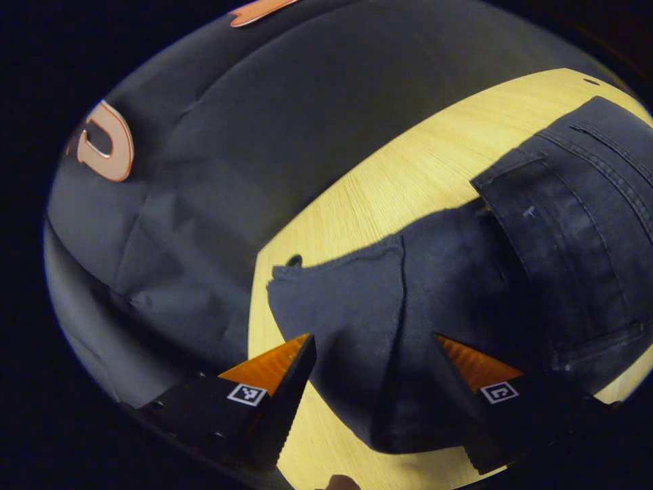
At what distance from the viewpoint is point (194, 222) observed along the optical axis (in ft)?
1.771

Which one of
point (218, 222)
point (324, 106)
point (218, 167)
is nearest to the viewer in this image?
point (324, 106)

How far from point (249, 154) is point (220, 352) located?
2.088ft

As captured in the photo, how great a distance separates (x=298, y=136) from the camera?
40.3cm

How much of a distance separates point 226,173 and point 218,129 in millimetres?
129

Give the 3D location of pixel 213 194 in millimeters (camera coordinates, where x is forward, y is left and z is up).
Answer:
(495, 295, 145)

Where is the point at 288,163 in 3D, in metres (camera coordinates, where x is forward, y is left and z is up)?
(0.455, 0.093, 0.205)

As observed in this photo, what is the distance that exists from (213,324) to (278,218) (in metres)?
0.444

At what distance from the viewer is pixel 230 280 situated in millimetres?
650

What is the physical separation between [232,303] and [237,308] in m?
0.026

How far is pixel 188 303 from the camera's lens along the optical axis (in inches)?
22.31

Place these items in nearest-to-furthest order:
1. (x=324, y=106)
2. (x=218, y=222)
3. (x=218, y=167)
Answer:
1. (x=324, y=106)
2. (x=218, y=167)
3. (x=218, y=222)

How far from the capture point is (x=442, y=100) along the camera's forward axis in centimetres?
31.6

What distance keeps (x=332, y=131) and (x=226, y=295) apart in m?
0.614

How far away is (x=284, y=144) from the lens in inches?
16.38

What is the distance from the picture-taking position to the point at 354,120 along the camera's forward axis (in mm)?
374

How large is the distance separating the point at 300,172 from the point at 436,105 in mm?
351

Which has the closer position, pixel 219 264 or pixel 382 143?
pixel 382 143

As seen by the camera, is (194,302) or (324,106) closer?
(324,106)

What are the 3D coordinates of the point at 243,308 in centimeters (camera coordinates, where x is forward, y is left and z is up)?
(66.6, 28.7, -23.5)

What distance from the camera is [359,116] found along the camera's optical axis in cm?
36.7

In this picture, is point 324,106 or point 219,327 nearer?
point 324,106

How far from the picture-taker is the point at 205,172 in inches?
17.36
